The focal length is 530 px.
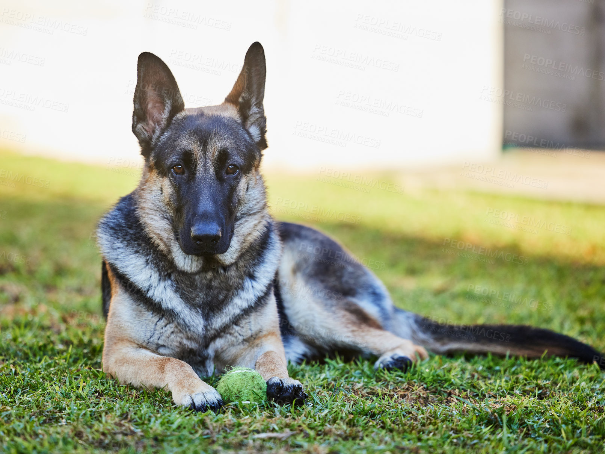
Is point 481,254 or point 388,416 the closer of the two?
point 388,416

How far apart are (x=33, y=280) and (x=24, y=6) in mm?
11241

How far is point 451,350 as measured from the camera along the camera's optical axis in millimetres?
4343

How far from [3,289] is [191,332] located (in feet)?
11.1

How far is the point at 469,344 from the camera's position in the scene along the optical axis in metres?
4.28

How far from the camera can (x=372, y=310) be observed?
442cm

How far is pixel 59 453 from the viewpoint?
2.41m

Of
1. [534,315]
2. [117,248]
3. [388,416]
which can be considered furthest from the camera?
[534,315]

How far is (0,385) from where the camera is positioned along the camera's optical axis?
3311 millimetres

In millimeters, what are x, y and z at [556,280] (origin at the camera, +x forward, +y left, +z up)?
(6762, -3232, -685)

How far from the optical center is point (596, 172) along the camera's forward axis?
12289mm

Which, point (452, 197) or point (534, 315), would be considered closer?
point (534, 315)

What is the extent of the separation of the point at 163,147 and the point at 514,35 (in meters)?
14.5

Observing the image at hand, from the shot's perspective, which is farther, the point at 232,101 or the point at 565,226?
the point at 565,226

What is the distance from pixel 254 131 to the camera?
3943 millimetres

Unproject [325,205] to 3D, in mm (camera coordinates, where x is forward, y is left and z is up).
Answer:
(10936, -478, 451)

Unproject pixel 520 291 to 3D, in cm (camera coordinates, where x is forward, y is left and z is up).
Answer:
(646, -265, -79)

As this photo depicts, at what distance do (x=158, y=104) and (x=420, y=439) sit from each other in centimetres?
276

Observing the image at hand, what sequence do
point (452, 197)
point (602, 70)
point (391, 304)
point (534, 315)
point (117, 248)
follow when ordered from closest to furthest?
point (117, 248) → point (391, 304) → point (534, 315) → point (452, 197) → point (602, 70)

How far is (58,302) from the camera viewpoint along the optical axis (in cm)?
558

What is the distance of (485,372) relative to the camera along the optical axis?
3.95 m

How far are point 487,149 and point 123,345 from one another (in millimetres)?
12571

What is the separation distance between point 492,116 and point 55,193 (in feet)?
35.4
